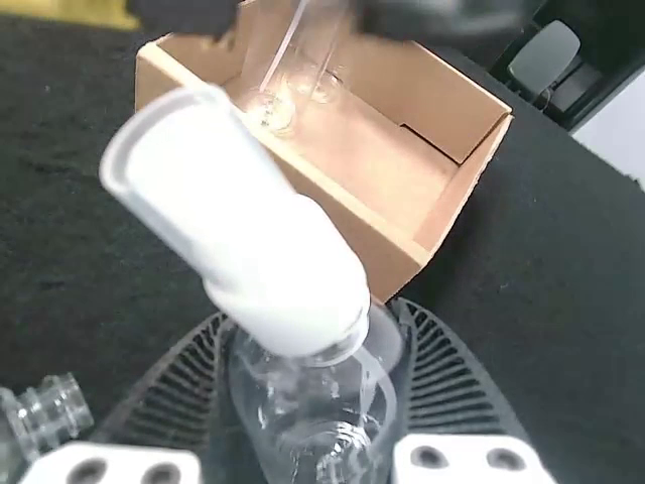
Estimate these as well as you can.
[INFO] depth excess of the point at x=238, y=109 over the point at x=398, y=417: 17.0 cm
[INFO] the point at x=421, y=449 camera distance: 7.7 cm
[INFO] the point at x=486, y=409 depth (from camera): 8.6 cm
[INFO] camera proximity the point at x=201, y=245 vs the point at x=292, y=442: the point at x=201, y=245
[INFO] depth of the point at x=67, y=84: 23.3 cm
